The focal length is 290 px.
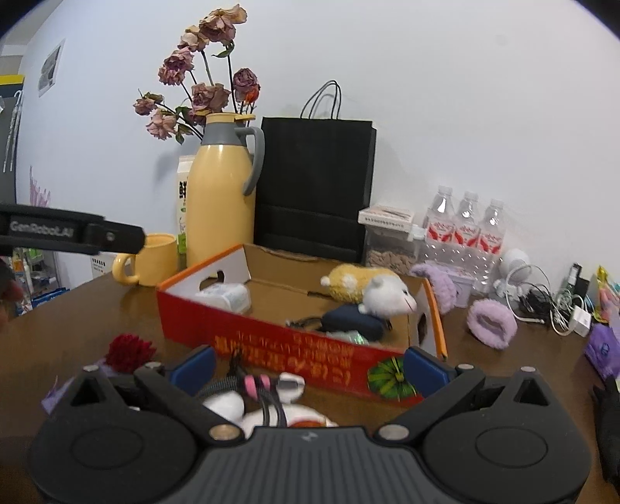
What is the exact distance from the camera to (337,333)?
0.955 feet

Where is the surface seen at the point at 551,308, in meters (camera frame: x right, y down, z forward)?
(0.555, 0.066, 0.487)

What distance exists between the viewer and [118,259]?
0.411 m

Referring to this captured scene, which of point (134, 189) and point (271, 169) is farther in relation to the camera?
point (134, 189)

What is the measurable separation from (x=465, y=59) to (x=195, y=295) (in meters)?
0.752

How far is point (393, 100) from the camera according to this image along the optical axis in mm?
551

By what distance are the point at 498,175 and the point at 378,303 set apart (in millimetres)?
489

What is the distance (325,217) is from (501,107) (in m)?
0.504

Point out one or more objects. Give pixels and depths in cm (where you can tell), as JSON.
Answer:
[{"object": "yellow thermos jug", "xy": [221, 202], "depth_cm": 48.7}, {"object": "bundled cable", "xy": [258, 392]}, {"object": "red fuzzy flower", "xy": [130, 351], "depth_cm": 25.6}, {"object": "dark blue pouch", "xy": [351, 320], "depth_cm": 31.8}, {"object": "white tissue pack", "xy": [227, 297], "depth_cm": 35.6}]

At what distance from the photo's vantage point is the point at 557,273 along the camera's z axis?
53.6 centimetres

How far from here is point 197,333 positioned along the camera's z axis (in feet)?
1.031

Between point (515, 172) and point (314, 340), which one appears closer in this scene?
point (314, 340)

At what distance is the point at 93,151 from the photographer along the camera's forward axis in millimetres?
902

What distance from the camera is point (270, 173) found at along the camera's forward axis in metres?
0.604

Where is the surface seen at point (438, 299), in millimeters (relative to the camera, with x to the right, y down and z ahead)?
(216, 33, 450)

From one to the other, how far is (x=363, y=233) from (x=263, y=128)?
0.323 m

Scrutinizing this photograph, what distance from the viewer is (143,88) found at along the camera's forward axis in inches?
28.96

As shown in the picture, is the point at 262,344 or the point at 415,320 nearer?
the point at 262,344
